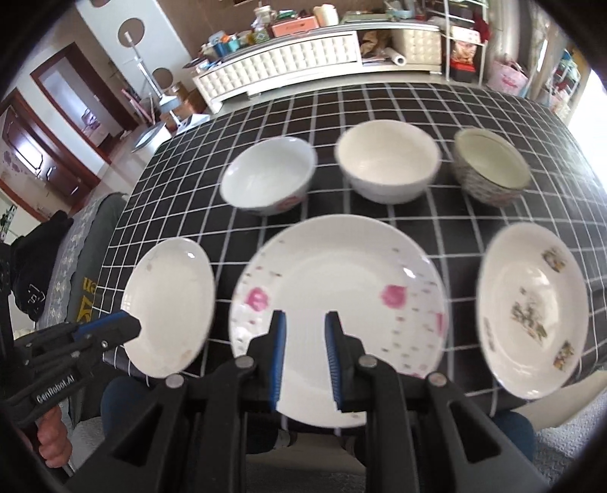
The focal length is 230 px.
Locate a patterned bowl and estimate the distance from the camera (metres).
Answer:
[491, 167], 0.209 metres

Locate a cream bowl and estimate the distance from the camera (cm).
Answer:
(387, 159), 25.4 cm

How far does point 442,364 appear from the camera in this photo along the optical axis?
166mm

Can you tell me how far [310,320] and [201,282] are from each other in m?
0.135

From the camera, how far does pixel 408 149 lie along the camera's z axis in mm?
232

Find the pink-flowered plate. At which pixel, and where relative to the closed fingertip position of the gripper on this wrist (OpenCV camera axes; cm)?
(338, 300), offset (3.1, 0.3, 8.4)

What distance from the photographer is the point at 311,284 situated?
8.83 inches

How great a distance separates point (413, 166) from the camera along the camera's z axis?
0.232 metres

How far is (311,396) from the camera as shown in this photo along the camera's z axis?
172mm

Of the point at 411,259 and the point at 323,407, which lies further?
the point at 411,259

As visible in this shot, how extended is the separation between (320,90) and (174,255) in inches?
17.07

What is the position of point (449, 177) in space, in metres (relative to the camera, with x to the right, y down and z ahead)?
(0.186, -0.103, 0.243)

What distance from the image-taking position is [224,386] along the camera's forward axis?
0.205 ft

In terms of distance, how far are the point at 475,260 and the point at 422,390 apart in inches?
7.74

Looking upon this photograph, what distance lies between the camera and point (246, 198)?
273 millimetres

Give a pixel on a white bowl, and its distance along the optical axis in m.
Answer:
[268,175], 0.285 m

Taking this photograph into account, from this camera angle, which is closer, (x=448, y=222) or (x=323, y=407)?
(x=323, y=407)

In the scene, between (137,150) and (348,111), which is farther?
(137,150)

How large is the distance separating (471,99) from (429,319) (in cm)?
46.5

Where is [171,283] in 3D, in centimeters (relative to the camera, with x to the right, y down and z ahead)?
(-17.8, 3.4, 27.3)

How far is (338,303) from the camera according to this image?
0.212 meters
